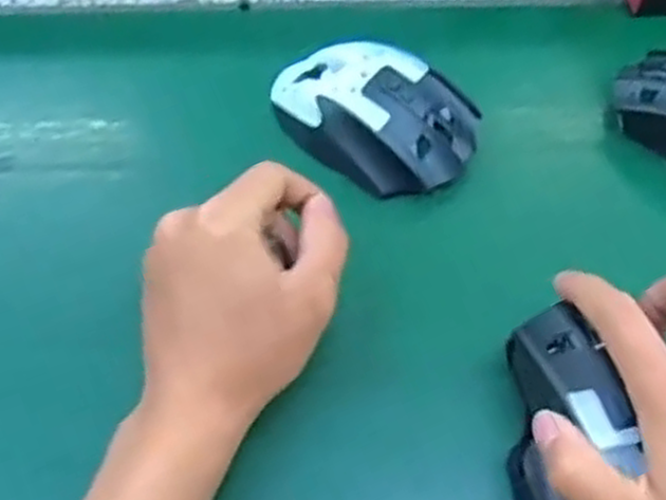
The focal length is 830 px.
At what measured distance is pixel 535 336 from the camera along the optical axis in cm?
34.8

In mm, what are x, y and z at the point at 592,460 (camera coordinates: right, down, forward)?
(97, 78, 305)

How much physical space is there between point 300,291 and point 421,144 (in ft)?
0.42

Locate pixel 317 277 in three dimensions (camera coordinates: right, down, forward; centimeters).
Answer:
(-0.6, 1.1, 34.2)

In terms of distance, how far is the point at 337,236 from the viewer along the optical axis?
0.36 metres

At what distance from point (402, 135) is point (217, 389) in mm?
170

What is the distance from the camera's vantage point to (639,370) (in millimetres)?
310

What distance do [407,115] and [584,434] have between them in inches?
7.30

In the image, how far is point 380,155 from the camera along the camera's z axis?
0.42m

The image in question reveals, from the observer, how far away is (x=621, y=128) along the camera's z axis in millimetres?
456

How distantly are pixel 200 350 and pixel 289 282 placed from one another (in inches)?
1.71

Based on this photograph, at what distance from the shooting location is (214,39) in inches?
21.82

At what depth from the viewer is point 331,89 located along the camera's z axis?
1.427ft

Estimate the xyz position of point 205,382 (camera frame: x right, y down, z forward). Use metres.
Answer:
(-0.048, 0.050, 0.321)

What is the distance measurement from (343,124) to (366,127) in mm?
14

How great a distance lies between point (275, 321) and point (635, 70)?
272 millimetres

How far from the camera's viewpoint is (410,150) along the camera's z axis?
421mm

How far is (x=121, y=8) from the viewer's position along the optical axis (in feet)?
1.67
